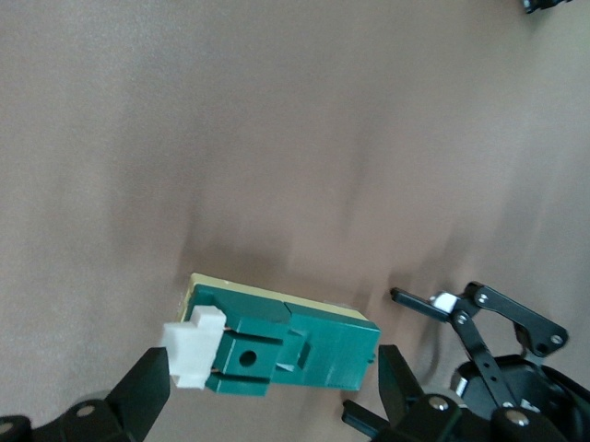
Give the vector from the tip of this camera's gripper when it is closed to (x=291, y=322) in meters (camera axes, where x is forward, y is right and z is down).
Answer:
(0.024, 0.008, -0.007)

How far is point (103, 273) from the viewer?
0.179 meters

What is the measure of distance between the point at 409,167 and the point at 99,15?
19.0cm

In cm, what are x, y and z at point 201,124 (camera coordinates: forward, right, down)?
(18.3, -4.9, -5.0)

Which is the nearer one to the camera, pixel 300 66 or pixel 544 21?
pixel 300 66

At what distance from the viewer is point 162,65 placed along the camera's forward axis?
0.172 metres

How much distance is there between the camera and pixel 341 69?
0.206 metres

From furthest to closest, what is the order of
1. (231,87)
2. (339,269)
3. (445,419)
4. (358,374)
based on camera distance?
1. (339,269)
2. (358,374)
3. (231,87)
4. (445,419)

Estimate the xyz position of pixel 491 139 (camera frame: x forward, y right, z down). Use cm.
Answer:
(25.8, 14.2, -6.1)

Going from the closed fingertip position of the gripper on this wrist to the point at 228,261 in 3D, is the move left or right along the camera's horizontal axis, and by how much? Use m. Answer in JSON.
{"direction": "left", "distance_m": 0.028}

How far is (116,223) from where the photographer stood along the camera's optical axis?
0.177 m

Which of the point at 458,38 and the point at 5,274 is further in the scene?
the point at 458,38

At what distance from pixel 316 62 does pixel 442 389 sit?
26.0 cm

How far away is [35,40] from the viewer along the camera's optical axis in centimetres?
15.2

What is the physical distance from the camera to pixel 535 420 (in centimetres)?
9.3

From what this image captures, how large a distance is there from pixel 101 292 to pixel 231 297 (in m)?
0.067

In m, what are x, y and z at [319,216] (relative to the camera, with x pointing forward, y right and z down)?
(0.218, 0.013, -0.003)

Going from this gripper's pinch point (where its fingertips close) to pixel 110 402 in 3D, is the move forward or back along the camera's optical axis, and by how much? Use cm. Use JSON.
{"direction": "back", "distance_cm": 5.2}

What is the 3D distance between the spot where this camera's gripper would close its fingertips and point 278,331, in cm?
1.0

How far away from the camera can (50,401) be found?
181mm

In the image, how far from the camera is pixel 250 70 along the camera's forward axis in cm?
18.7

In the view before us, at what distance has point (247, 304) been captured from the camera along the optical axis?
0.178m

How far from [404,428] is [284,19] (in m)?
0.192

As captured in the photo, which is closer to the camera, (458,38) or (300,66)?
(300,66)

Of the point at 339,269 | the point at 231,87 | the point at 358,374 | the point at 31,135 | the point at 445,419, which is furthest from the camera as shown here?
the point at 339,269

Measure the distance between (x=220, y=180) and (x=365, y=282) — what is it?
11.7 centimetres

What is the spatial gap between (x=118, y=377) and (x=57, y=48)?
16.4 cm
